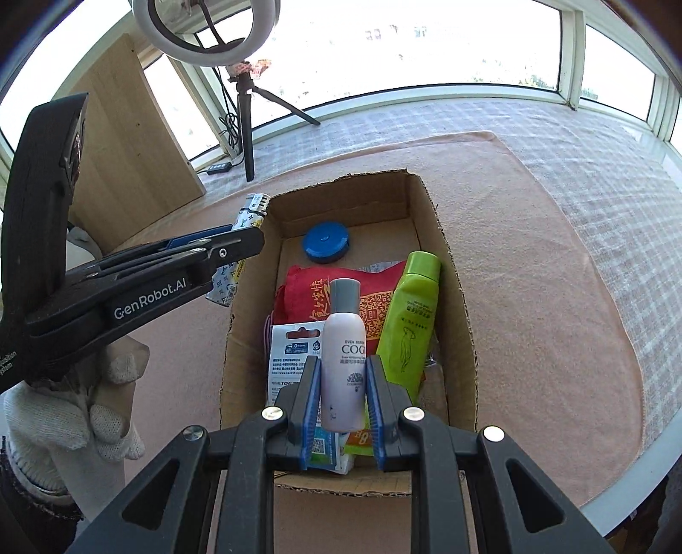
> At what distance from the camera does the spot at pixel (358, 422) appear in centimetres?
10.5 cm
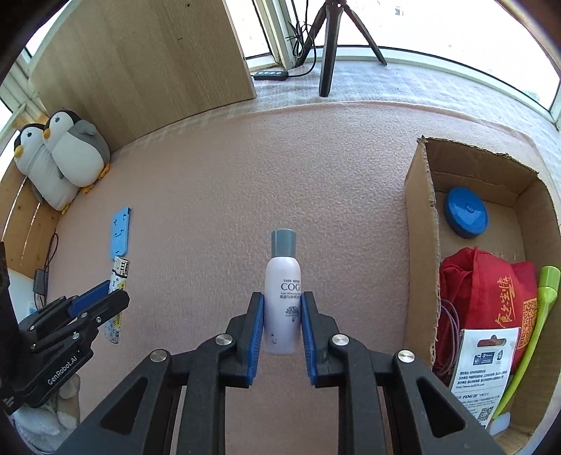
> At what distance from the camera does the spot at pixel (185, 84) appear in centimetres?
26.8 cm
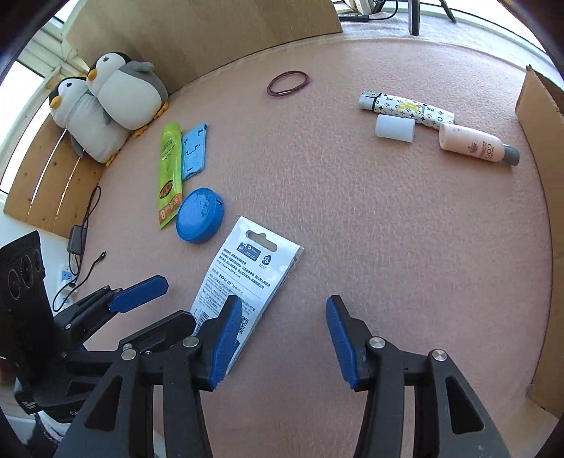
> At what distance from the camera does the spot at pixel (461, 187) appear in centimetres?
10.7 cm
